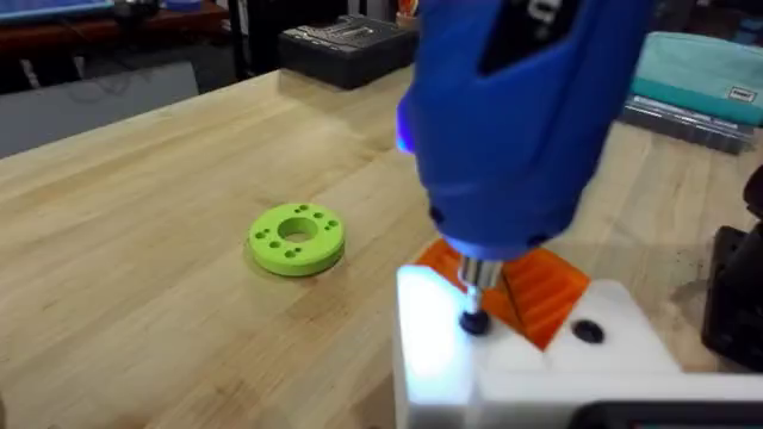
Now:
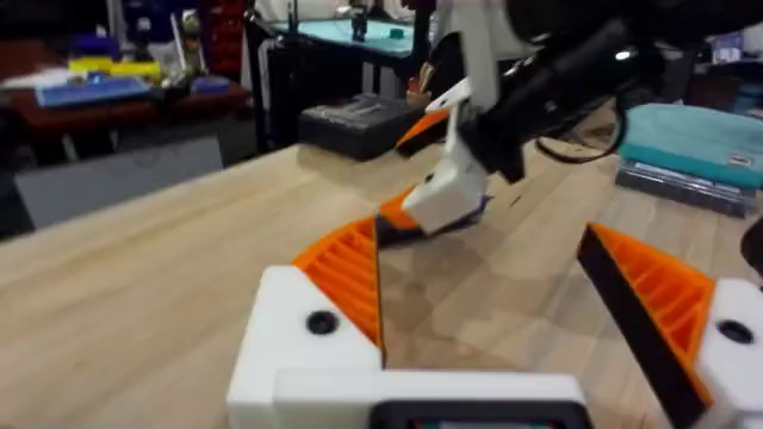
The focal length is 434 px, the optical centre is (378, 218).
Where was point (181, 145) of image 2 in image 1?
[153, 71]
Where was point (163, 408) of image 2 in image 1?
[142, 345]
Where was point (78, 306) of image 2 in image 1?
[43, 241]
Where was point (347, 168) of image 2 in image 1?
[332, 97]
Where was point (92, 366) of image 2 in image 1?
[63, 303]
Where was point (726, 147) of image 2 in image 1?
[730, 80]
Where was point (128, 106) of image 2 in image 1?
[90, 25]
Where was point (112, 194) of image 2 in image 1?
[81, 124]
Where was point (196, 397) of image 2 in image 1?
[176, 334]
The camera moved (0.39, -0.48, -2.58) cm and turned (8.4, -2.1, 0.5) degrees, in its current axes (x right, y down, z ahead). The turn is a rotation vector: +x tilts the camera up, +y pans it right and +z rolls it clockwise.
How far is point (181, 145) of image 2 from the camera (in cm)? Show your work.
Same point in image 1: (153, 71)
Lens distortion: small
Without the rotation = (153, 71) rotated by (-8.4, 2.1, -0.5) degrees = (180, 143)
Parallax in y = 143 - 145 = -2 px, too small to triangulate
Estimated depth ≈ 152.3 cm
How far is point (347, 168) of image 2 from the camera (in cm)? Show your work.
Same point in image 1: (332, 97)
Lens distortion: small
Without the rotation = (332, 97) rotated by (-8.4, 2.1, -0.5) degrees = (348, 164)
Parallax in y = 164 - 168 = -4 px, too small to triangulate
Estimated depth ≈ 75.4 cm
